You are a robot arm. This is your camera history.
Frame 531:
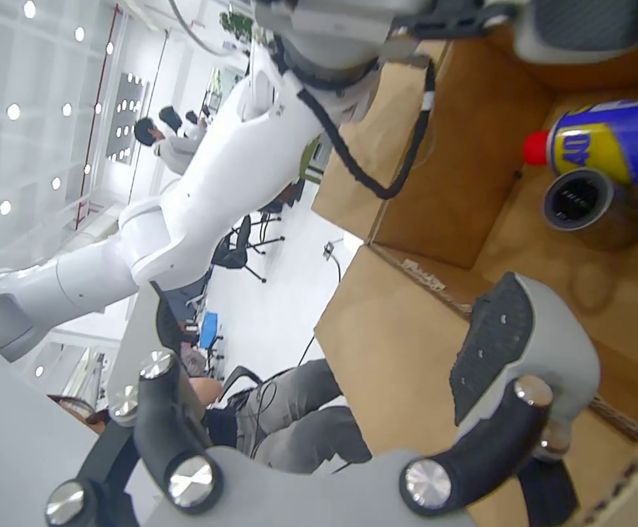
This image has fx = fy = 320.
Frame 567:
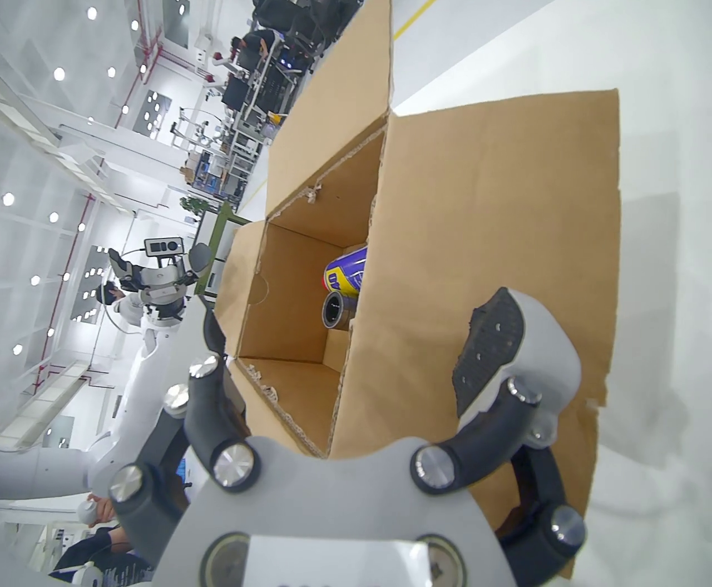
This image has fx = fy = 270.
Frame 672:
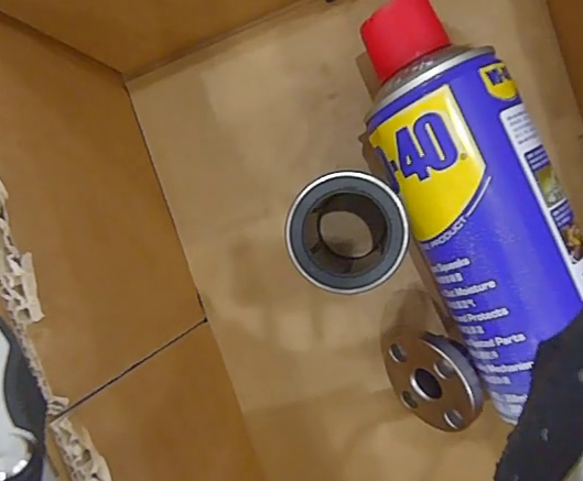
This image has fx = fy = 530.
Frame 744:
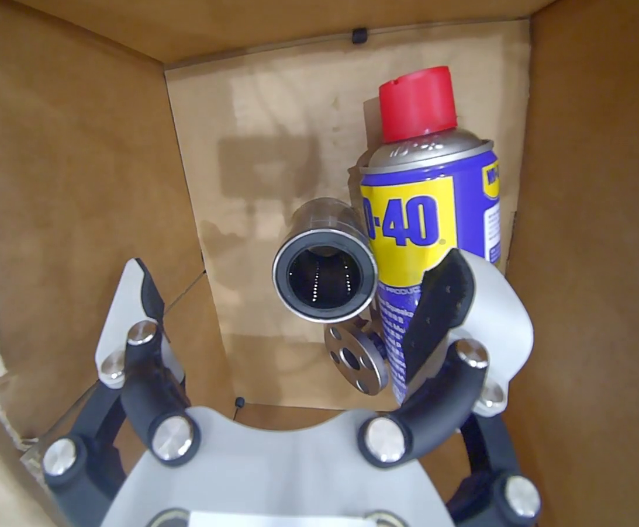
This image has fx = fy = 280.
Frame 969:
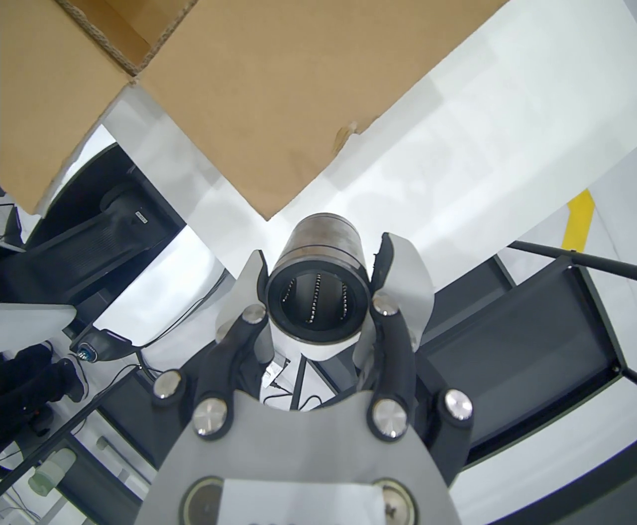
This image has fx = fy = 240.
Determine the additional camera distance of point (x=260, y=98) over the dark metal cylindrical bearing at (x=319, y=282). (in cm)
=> 2.0 cm
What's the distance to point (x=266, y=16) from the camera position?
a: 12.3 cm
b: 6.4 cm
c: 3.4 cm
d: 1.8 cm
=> a
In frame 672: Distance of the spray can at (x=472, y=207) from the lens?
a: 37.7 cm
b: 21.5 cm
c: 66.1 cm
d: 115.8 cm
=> b
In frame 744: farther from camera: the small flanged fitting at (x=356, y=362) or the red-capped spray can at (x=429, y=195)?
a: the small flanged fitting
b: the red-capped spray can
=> a
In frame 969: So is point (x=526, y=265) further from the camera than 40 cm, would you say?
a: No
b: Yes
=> b
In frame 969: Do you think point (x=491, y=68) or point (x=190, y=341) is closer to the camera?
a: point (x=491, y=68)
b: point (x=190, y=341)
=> a
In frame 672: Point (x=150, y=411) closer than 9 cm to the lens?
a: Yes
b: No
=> b
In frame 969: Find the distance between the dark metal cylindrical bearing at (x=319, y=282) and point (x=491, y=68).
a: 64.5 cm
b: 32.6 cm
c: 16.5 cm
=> b
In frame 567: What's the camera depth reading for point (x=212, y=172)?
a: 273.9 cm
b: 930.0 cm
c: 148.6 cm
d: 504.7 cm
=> d
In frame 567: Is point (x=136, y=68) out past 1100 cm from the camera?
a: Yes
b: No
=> b
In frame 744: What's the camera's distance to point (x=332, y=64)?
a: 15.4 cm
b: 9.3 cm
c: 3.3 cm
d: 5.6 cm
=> a
